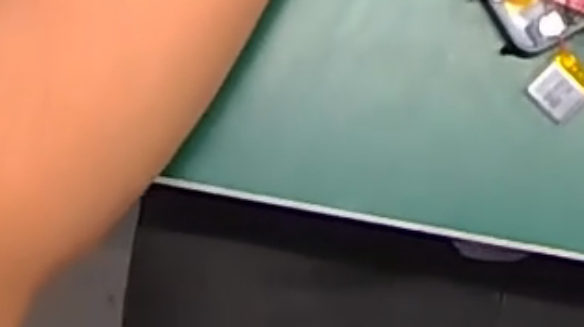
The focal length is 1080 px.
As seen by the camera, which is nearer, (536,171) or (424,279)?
(536,171)

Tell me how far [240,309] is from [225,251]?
0.04m

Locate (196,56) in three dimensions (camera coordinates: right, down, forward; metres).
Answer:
(-0.030, -0.034, 0.343)

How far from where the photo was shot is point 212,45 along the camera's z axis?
13.65 inches

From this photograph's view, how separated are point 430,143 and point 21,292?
144mm

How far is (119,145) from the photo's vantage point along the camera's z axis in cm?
34.6

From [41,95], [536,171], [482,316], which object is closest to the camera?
[41,95]

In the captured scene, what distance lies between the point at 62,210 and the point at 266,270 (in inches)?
11.52

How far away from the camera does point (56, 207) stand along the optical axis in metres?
0.35

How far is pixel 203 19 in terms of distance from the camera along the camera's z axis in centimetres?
33.5

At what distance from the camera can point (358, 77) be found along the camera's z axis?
1.251 feet

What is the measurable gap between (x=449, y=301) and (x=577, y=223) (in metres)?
0.26

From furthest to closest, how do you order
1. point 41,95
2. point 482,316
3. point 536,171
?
point 482,316 → point 536,171 → point 41,95

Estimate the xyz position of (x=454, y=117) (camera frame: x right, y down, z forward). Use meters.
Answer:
(0.058, -0.016, 0.379)

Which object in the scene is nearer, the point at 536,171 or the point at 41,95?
the point at 41,95

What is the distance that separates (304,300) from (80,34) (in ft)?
1.06

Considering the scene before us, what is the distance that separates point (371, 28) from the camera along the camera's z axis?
38.2 cm

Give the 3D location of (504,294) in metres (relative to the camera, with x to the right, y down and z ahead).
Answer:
(0.125, 0.077, 0.635)

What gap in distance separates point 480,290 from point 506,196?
269 mm

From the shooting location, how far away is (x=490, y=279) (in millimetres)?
639

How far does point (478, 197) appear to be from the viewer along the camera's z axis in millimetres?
378

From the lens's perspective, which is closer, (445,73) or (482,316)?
(445,73)

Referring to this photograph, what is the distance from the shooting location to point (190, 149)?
14.77 inches
